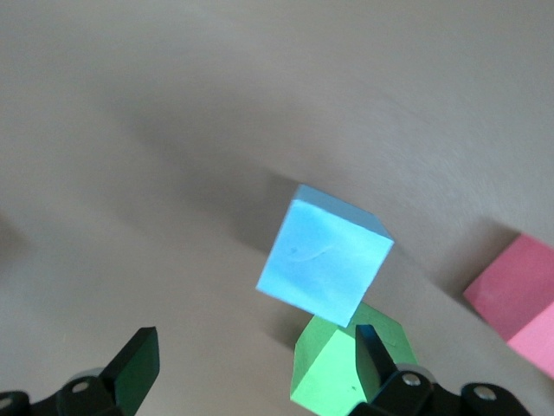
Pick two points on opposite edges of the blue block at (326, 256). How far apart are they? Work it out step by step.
Actual size ≈ 5.9 cm
Edge pixels: (278, 235), (374, 277)
Size in the image = √((374 − 278)² + (277 − 235)²) = 105 px
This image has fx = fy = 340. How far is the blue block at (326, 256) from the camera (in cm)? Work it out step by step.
Depth = focal length × actual size ÷ size in the image = 340 × 5.9 ÷ 105 = 19.1 cm
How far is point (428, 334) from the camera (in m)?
0.255
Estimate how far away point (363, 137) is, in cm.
22.9
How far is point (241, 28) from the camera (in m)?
0.223
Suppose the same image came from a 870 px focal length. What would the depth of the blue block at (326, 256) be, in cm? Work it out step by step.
Depth = focal length × actual size ÷ size in the image = 870 × 5.9 ÷ 105 = 48.9 cm
